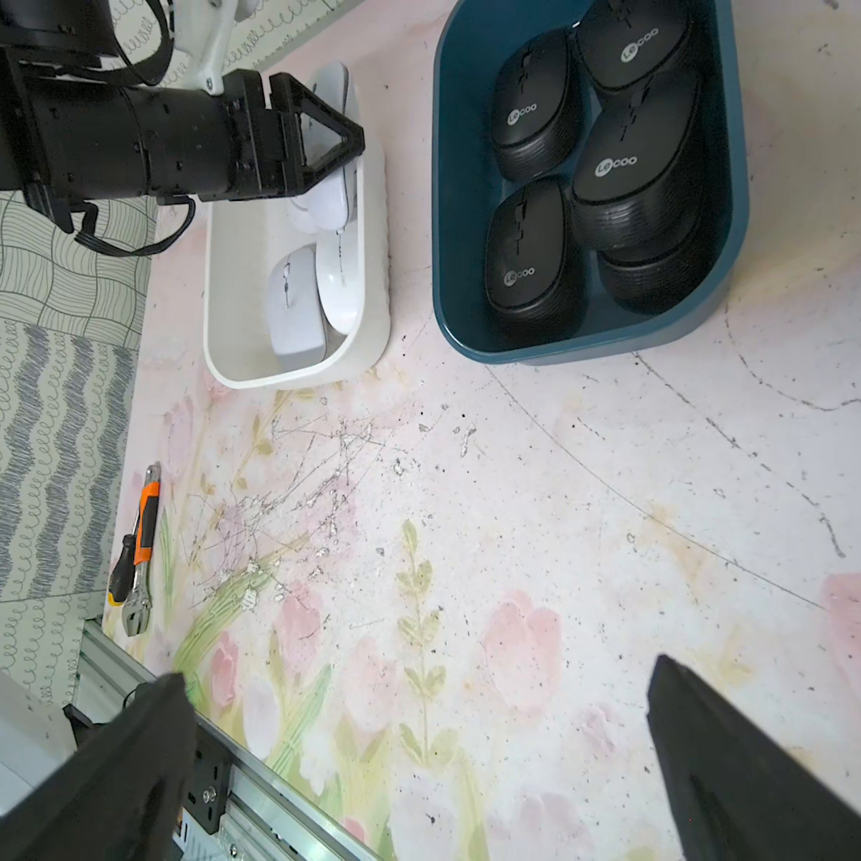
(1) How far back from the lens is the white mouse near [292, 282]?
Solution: 18.2 inches
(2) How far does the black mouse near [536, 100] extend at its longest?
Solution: 3.6 inches
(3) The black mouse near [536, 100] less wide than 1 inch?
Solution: no
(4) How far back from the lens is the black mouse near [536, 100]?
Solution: 12.2 inches
